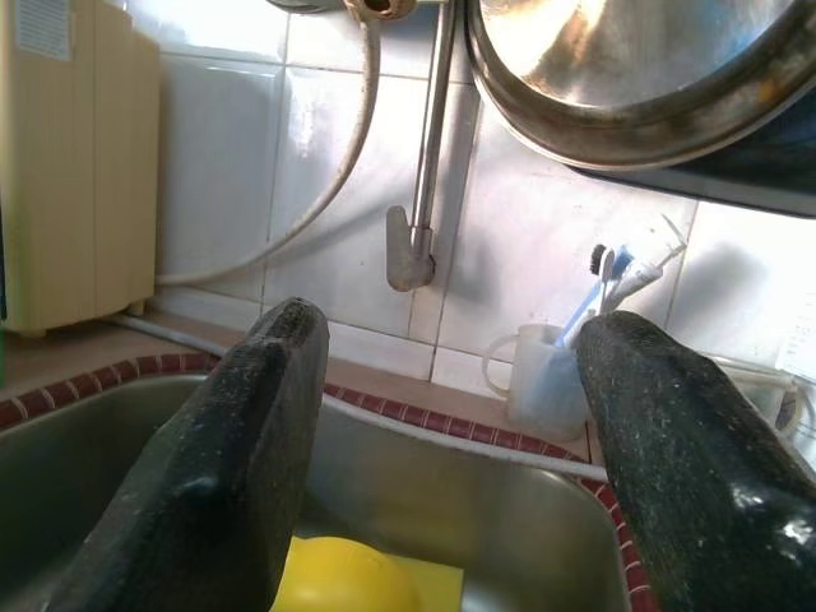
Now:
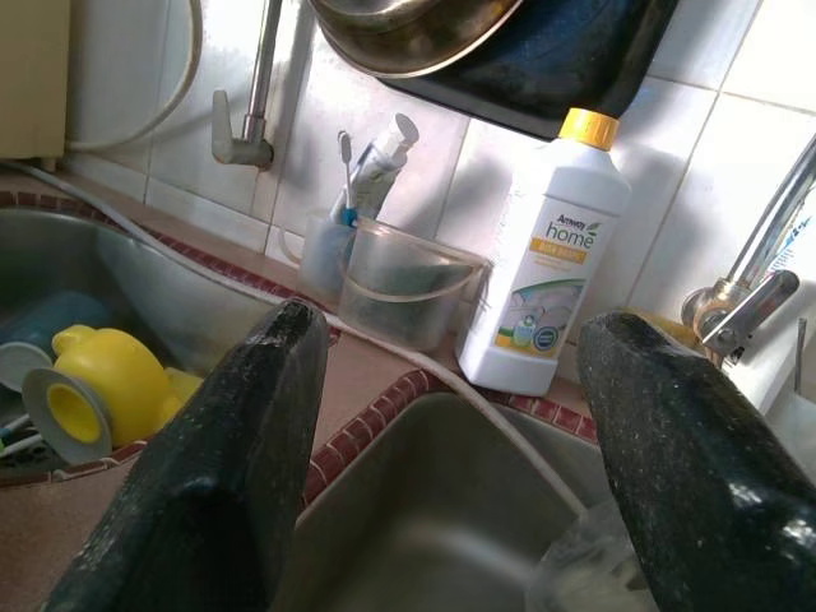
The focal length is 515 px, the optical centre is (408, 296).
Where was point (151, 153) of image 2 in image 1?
[266, 279]
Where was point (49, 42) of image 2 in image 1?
[142, 170]
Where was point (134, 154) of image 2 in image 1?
[243, 282]
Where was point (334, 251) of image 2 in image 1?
[568, 380]
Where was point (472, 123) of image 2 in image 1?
[702, 206]
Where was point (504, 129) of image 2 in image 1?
[745, 209]
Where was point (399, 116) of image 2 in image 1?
[659, 217]
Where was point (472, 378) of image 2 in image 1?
out of view
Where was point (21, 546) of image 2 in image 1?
out of view
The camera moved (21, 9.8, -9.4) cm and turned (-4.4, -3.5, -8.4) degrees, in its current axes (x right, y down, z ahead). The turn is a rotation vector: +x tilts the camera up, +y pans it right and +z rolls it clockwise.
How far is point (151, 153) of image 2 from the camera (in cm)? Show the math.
Same point in image 1: (266, 279)
Lens distortion: small
With the camera's turn undone = (266, 279) rotated by (4.4, 3.5, 8.4) degrees = (305, 222)
Parallax in x = 305 - 151 = 154 px
Pixels from centre = 305 - 408 = -103 px
Depth = (focal length * move right - pixels from centre * move ahead) / parallax = (515 * 21 - (-103) * (-9.4)) / 154 = (10815 - 968.2) / 154 = 9846.8 / 154 = 63.9 cm
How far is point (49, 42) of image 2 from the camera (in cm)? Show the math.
Same point in image 1: (142, 170)
Lens distortion: small
With the camera's turn undone = (142, 170) rotated by (4.4, 3.5, 8.4) degrees = (198, 96)
Parallax in x = 198 - 49 = 149 px
Pixels from centre = 198 - 408 = -210 px
Depth = (focal length * move right - pixels from centre * move ahead) / parallax = (515 * 21 - (-210) * (-9.4)) / 149 = (10815 - 1974) / 149 = 8841 / 149 = 59.3 cm
